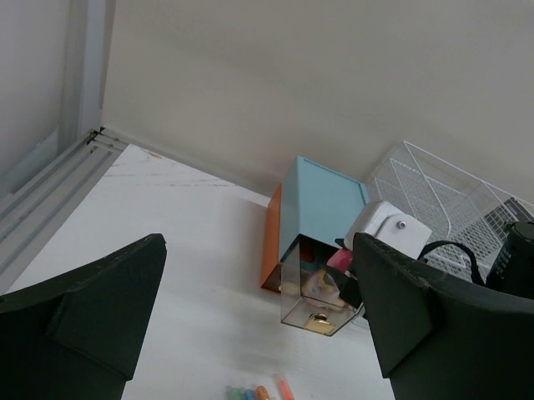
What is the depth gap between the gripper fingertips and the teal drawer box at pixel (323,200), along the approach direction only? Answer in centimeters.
28.3

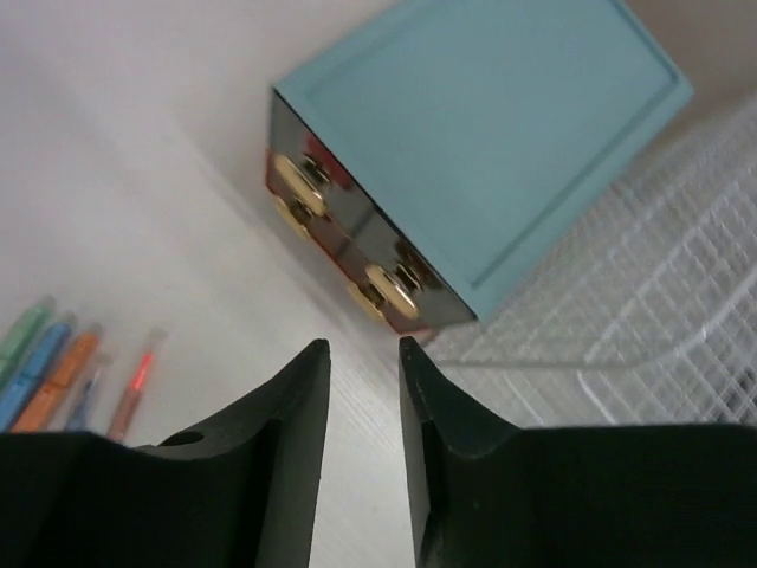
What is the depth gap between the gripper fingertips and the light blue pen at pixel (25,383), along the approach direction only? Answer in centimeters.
6.1

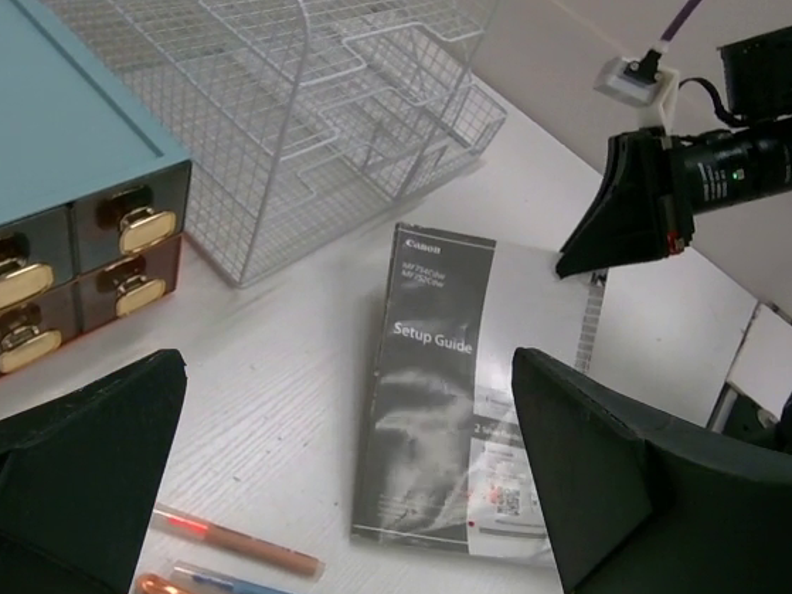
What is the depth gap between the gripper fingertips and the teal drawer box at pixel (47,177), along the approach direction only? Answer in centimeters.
16.2

